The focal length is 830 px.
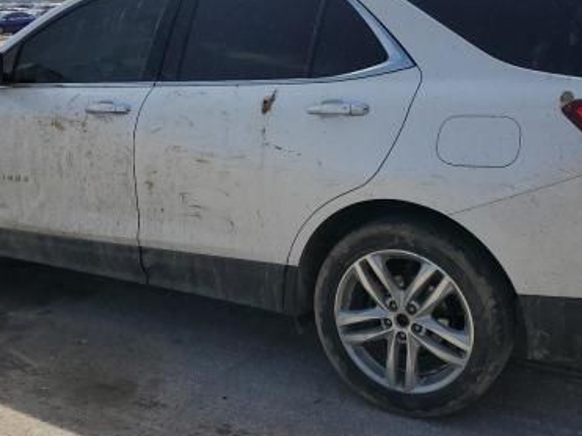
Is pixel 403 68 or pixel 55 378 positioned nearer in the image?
pixel 403 68

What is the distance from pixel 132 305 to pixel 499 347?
227cm

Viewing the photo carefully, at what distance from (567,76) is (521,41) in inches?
9.3

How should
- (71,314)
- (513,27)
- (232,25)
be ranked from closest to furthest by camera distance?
(513,27)
(232,25)
(71,314)

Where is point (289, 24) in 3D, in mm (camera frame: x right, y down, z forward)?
(-7, -851, 3588)

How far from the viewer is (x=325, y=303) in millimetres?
3533

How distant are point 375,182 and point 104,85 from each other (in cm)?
158

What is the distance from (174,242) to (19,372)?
93 centimetres

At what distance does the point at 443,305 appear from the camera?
3346mm

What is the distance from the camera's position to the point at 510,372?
3831mm

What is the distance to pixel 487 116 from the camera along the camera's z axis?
9.92ft

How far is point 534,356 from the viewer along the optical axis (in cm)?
318

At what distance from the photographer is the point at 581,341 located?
308 cm

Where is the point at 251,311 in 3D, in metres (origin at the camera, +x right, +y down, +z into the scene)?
(-0.21, 0.51, 4.59)

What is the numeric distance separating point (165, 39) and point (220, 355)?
154 centimetres

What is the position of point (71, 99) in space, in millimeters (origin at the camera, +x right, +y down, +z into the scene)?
(-1092, -590, 4114)

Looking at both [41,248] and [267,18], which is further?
[41,248]

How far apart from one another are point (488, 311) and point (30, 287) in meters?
2.93

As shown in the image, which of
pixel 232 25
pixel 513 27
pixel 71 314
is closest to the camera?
pixel 513 27

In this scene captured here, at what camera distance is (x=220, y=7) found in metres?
3.81

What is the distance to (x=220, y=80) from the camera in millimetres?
3692

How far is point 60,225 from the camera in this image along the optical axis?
168 inches

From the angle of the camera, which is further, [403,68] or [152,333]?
[152,333]
